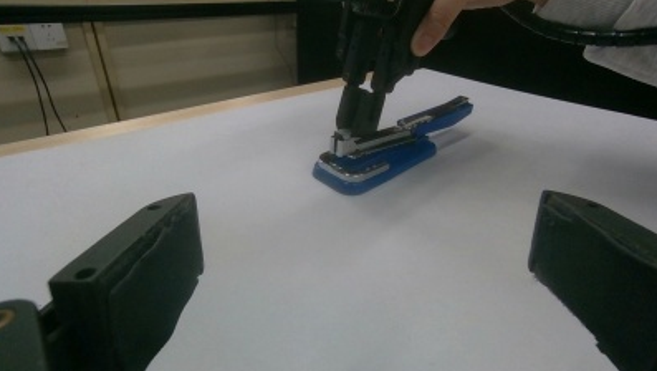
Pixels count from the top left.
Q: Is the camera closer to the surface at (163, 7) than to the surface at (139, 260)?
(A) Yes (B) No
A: B
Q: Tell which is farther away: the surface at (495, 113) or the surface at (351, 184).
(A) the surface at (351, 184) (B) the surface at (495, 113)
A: B
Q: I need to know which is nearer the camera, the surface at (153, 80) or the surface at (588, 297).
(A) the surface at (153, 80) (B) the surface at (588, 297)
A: B
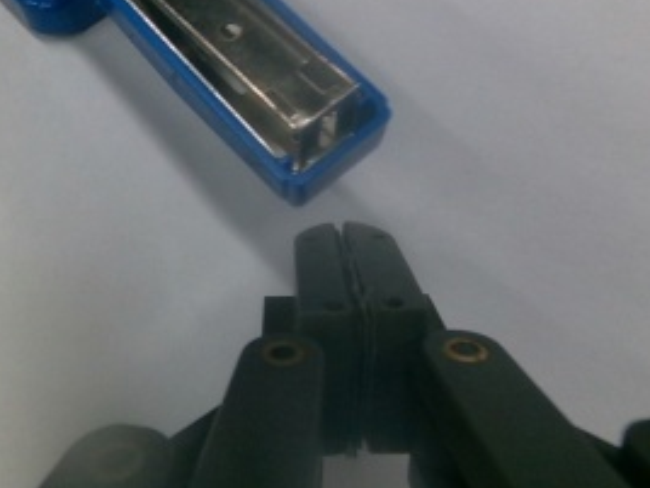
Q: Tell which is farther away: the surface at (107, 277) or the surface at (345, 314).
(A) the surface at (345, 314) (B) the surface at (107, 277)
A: B
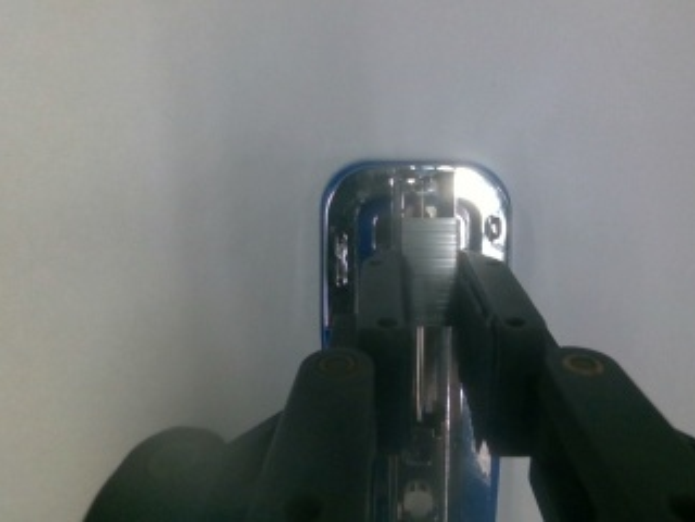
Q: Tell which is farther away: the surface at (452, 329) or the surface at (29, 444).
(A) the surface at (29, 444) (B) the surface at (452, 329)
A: A
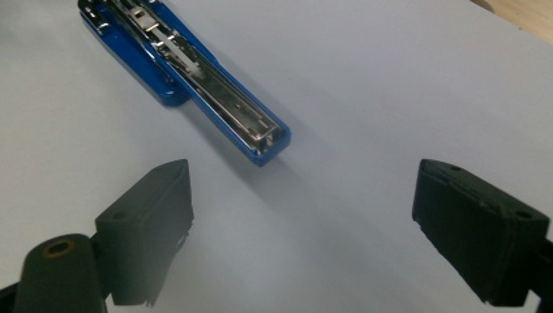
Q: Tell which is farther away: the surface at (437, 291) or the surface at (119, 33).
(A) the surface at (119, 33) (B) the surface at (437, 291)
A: A
